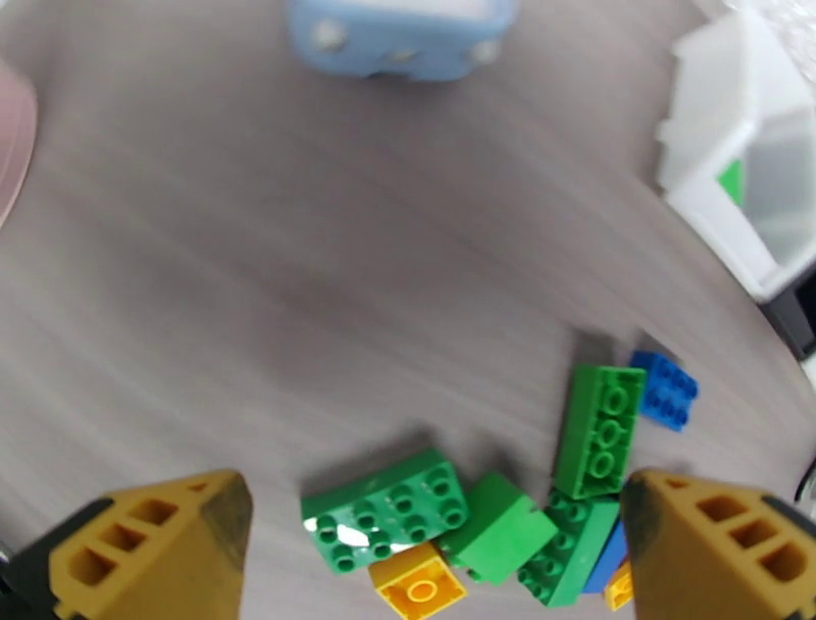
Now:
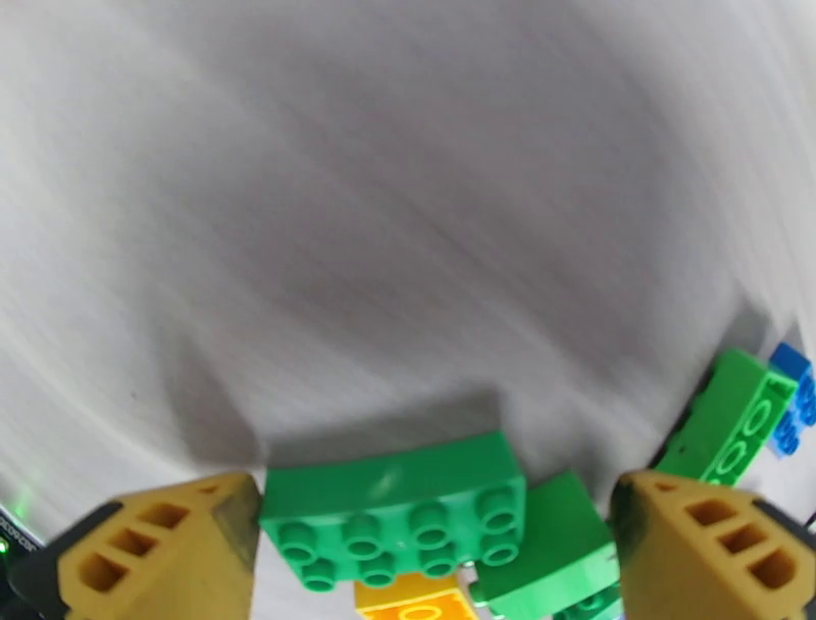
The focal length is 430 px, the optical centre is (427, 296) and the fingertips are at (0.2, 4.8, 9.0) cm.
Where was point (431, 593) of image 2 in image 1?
[422, 563]
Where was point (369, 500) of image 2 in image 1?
[364, 493]
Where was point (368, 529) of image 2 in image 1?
[367, 508]
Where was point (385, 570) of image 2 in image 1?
[384, 541]
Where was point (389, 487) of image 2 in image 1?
[374, 484]
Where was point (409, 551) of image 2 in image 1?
[396, 523]
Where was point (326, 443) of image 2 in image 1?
[334, 474]
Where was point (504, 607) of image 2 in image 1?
[469, 558]
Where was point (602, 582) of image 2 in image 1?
[539, 536]
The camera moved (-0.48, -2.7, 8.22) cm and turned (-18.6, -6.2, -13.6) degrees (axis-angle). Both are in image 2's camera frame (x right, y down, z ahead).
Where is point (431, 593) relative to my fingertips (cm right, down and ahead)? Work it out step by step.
Match in image 1: (422, 563)
Lens distortion: small
Corrected for the turn = (422, 563) rotated by (18.6, 6.2, 13.6) degrees = (427, 396)
Shift in y = 396 − 593 = -197 px
Pixels from centre = 396 − 296 = 100 px
Depth = (focal length × move down − pixels from centre × move ahead) ÷ shift = (430 × (-2.7) − 100 × 8.22) ÷ (-197) = (-1161 − 822) ÷ (-197) = -1983 ÷ (-197) = 10.1 cm
Right of the camera ≈ 0.1 cm
Down from the camera ≈ 8.7 cm
Offset = (right, down, depth) − fingertips = (0.1, 8.7, 10.1) − (0.2, 4.8, 9.0) = (-0.1, 3.9, 1.1) cm
Between the fingers? no
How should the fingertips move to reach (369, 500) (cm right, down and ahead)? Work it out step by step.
Match in image 1: (364, 493)
Lens distortion: small
Corrected for the turn = (364, 493) rotated by (18.6, 6.2, 13.6) degrees = (389, 328)
Shift in y = 328 − 500 = -172 px
Pixels from centre = 328 − 296 = 32 px
Depth = (focal length × move down − pixels from centre × move ahead) ÷ shift = (430 × (-2.7) − 32 × 8.22) ÷ (-172) = (-1161 − 263.04) ÷ (-172) = -1424.04 ÷ (-172) = 8.3 cm
Right of the camera ≈ -1.2 cm
Down from the camera ≈ 4.3 cm
Offset = (right, down, depth) − fingertips = (-1.2, 4.3, 8.3) − (0.2, 4.8, 9.0) = (-1.4, -0.5, -0.7) cm
Between the fingers? yes
